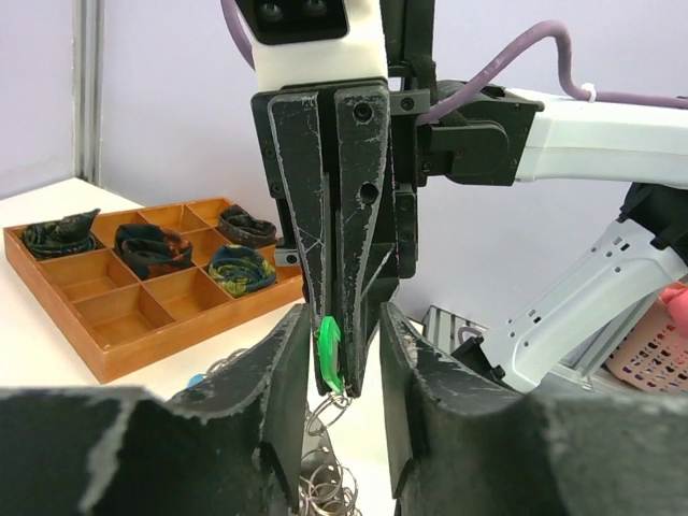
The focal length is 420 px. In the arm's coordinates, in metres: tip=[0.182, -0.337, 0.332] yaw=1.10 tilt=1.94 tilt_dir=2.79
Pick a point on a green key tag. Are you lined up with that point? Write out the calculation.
Green key tag: pixel (328, 335)
Spot straight below the gripper: (337, 330)
Gap right in the picture ~ -0.004 m
Gap up in the picture ~ -0.011 m
Picture right, in the arm's axes = (cos(yaw), sin(yaw)) = (cos(1.10), sin(1.10)) = (0.454, 0.891)
Picture up, in the arm's axes = (-sin(yaw), cos(yaw)) = (-0.891, 0.454)
Move = gap right * picture right + gap up * picture up = -0.004 * (0.454, 0.891) + (-0.011) * (-0.891, 0.454) = (0.008, -0.009) m
Goal = tip + move = (0.182, -0.337) + (0.008, -0.009) = (0.190, -0.346) m
Distance to move = sqrt(0.008**2 + (-0.009)**2) = 0.012 m
Lined up (within 0.02 m)? 0.012 < 0.02, so yes
